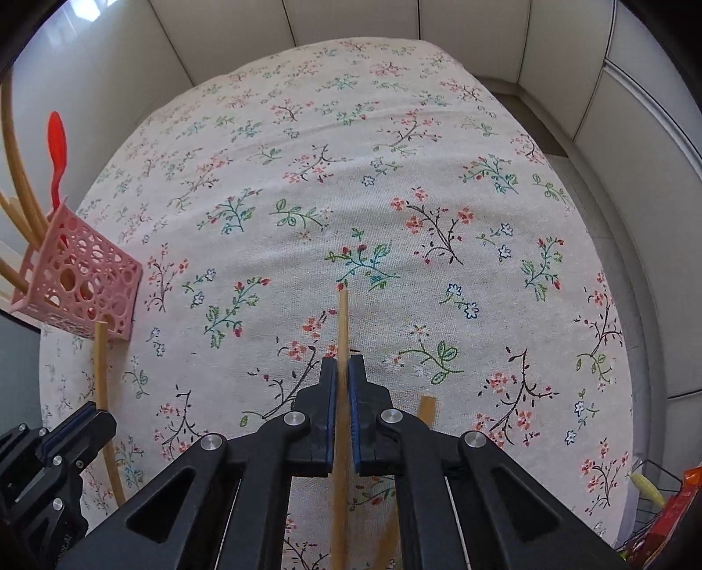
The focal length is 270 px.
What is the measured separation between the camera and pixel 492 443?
0.063 meters

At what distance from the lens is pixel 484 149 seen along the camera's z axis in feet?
0.591

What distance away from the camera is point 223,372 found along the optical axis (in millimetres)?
146

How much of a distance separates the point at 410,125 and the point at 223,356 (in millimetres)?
240

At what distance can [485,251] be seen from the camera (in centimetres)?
14.9

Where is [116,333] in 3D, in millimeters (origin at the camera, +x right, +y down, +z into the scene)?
(-173, 28, 150)

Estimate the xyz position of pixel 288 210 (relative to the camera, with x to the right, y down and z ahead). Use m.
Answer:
(-0.038, -0.060, 0.181)

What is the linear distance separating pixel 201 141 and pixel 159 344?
0.243 metres

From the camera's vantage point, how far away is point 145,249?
19.3cm

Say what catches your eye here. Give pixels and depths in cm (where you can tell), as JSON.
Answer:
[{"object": "thinner chopstick", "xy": [343, 325], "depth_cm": 13.8}, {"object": "basket", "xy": [84, 281]}]

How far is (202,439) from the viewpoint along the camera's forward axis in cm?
6.4

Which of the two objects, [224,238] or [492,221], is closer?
[492,221]

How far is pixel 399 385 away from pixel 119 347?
218 mm

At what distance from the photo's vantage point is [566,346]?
119 millimetres

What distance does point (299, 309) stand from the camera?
15.3cm

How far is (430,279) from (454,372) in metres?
0.054

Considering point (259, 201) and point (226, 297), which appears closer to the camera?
point (226, 297)

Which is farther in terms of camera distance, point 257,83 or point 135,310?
point 257,83
